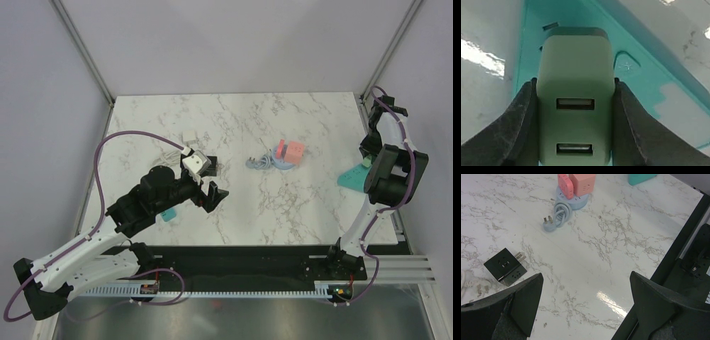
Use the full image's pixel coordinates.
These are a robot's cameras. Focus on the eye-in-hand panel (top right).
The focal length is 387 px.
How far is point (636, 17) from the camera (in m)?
0.225
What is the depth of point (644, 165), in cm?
7.2
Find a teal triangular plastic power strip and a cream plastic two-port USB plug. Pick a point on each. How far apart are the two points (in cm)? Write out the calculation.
Teal triangular plastic power strip: at (663, 95), depth ≈ 25.1 cm
Cream plastic two-port USB plug: at (575, 101), depth ≈ 13.0 cm
Gap in the image plane ≈ 5.7 cm
Depth gap = 25.1 - 13.0 = 12.1 cm
Distance = √(gap in the image plane² + depth gap²) = √(5.7² + 12.1²) = 13.4 cm
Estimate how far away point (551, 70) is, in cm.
13.3
